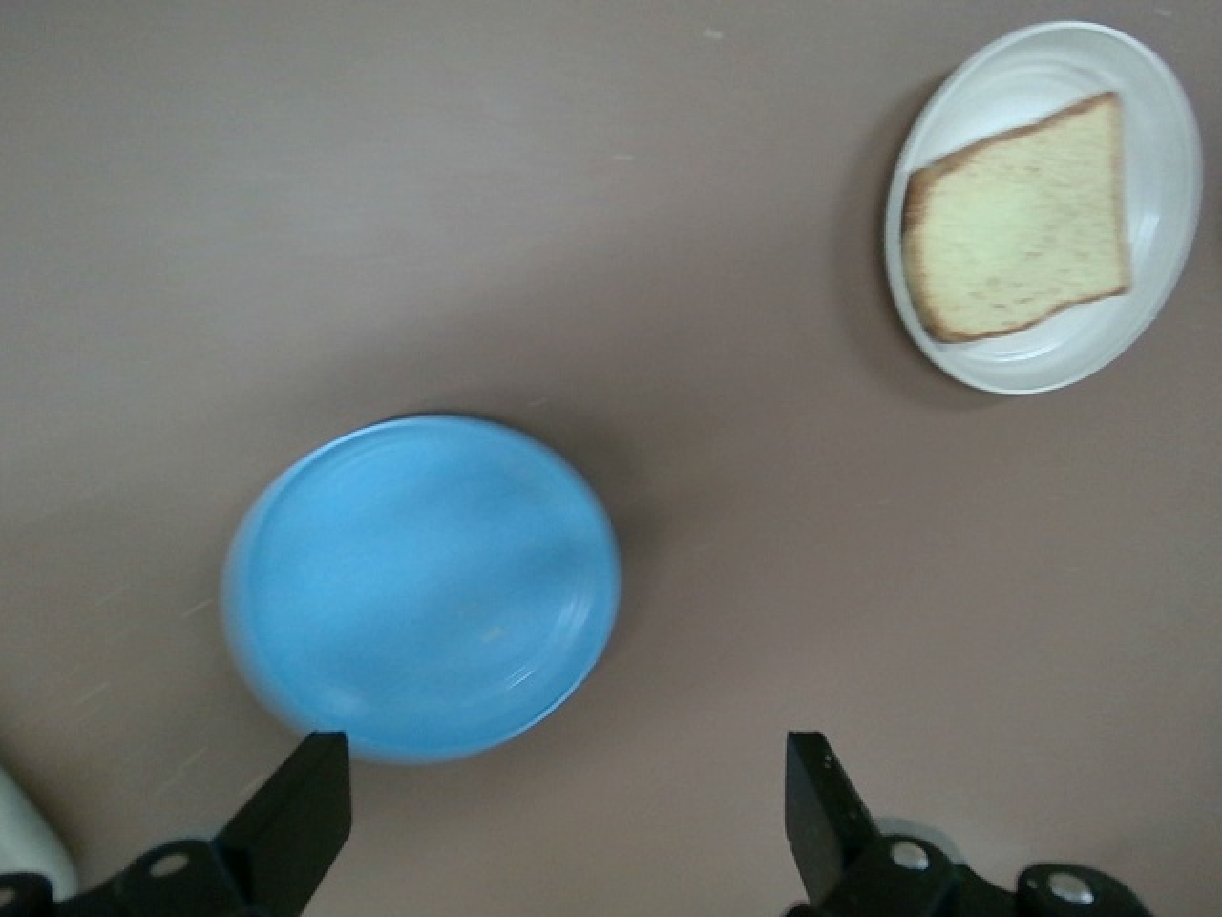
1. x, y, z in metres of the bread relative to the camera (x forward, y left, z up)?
(0.423, -0.230, 0.132)
